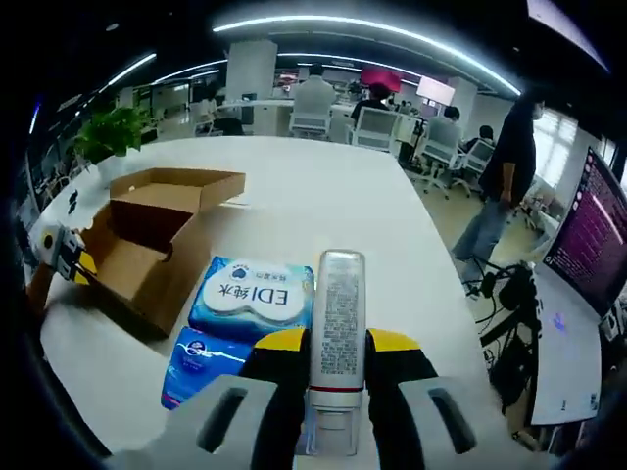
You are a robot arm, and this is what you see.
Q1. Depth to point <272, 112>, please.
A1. ~250.7 cm.

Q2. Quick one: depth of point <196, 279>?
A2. ~25.3 cm.

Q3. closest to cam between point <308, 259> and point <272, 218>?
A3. Point <308, 259>.

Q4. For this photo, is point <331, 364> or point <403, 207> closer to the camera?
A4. Point <331, 364>.

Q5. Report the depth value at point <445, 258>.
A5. ~36.9 cm.

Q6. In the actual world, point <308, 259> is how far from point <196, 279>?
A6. ~17.9 cm.

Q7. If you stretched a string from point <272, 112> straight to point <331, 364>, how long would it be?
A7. ~318.9 cm.

